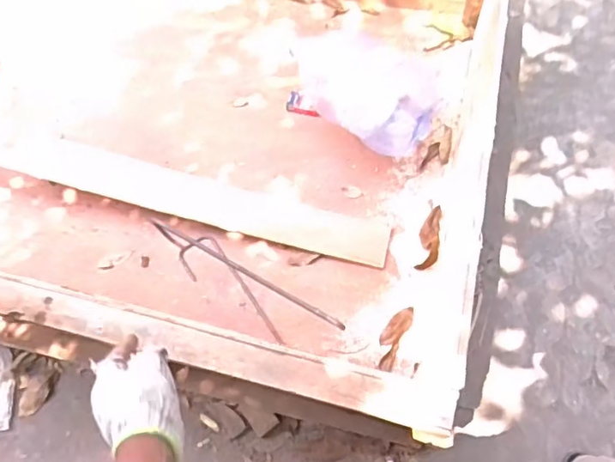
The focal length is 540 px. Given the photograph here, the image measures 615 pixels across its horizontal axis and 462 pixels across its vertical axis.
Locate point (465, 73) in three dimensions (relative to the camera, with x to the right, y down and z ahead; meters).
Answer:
(0.460, -0.459, 1.551)

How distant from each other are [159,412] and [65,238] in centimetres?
108.5

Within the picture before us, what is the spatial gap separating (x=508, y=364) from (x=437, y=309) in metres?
0.211

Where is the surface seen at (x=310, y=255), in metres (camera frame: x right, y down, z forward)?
(0.007, 0.063, 1.372)

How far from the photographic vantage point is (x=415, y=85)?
1.389 metres

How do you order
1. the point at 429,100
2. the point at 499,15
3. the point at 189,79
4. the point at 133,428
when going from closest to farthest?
the point at 133,428 → the point at 499,15 → the point at 429,100 → the point at 189,79

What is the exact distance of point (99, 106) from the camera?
155.0cm

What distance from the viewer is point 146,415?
471mm

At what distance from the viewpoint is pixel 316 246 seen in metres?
1.383

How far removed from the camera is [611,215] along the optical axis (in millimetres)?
1433

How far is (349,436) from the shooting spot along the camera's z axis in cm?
124.1

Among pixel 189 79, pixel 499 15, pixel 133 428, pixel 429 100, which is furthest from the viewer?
pixel 189 79

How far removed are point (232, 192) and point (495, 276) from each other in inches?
28.74

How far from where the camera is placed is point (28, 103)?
1.561 meters

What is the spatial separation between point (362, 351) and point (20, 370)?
0.851m

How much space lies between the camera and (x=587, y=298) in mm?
1350

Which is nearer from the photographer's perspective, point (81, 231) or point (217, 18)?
point (81, 231)

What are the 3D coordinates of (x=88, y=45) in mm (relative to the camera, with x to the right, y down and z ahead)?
(-670, -567, 1660)

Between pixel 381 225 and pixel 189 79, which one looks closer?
pixel 381 225

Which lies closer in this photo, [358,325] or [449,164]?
[358,325]

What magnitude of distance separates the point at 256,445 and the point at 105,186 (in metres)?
0.781

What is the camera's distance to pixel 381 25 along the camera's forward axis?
1670 millimetres

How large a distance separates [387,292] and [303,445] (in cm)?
41.1
